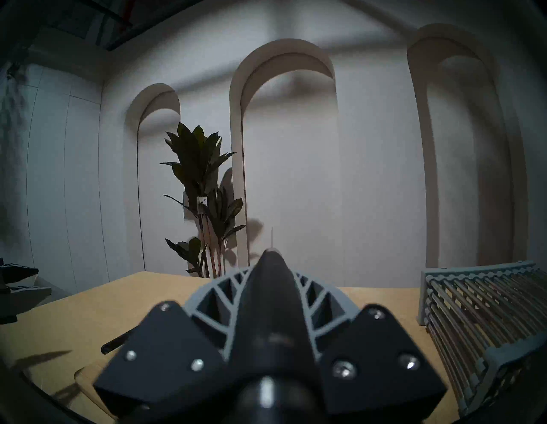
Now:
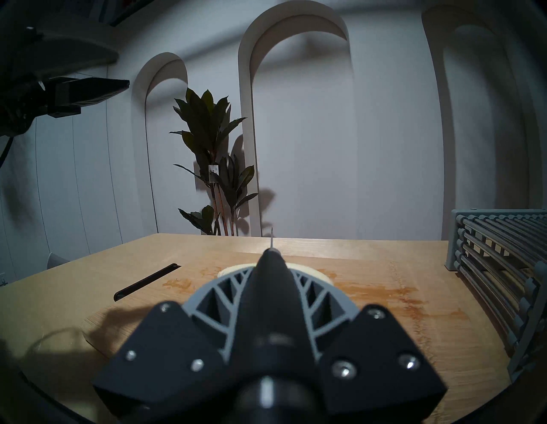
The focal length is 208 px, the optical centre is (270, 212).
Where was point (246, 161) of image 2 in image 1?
[235, 193]
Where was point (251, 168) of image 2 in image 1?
[240, 200]
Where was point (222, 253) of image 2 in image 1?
hidden
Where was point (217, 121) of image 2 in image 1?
[207, 155]
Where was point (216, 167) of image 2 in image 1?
[205, 198]
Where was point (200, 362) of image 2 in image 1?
on the gripper
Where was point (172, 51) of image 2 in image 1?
[166, 82]
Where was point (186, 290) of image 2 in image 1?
hidden
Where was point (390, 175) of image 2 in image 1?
[374, 209]
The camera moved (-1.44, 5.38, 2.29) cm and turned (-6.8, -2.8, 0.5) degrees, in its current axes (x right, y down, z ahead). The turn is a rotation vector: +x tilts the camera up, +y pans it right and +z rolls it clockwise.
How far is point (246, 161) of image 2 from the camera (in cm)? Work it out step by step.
In image 1: (235, 193)
Lens distortion: small
Corrected for the turn = (235, 193) rotated by (6.8, 2.8, -0.5) degrees = (245, 168)
Disparity in y = 168 - 161 = 7 px, too small to triangulate
Depth by eye ~ 158.5 cm
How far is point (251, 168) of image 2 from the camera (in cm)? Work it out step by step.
In image 1: (240, 200)
Lens distortion: small
Corrected for the turn = (240, 200) rotated by (6.8, 2.8, -0.5) degrees = (250, 175)
Disparity in y = 175 - 168 = 7 px, too small to triangulate
Depth by eye ~ 144.3 cm
